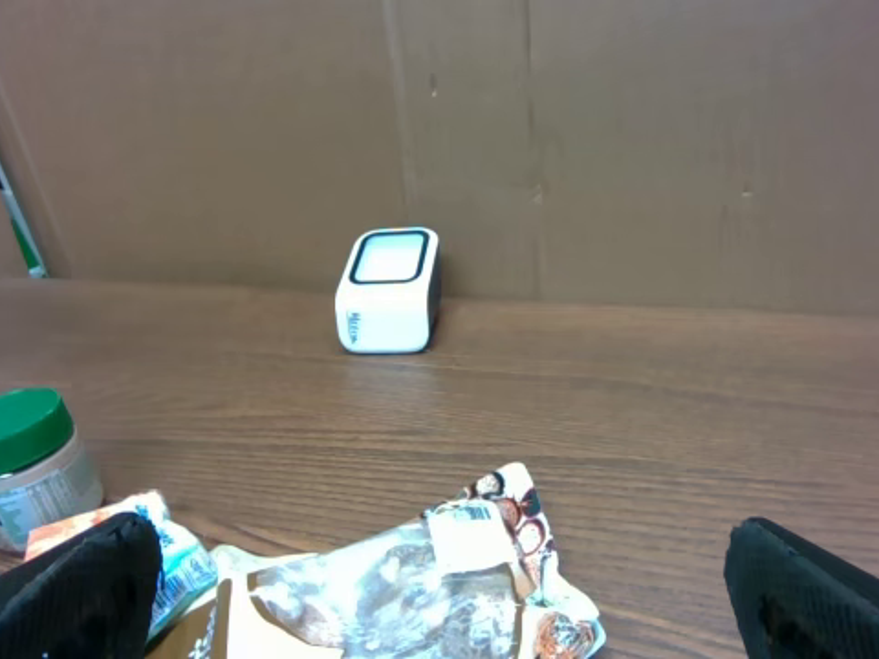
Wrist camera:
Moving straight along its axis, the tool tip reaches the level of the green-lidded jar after 8 inches.
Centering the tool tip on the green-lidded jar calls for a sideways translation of 10 inches to the left.
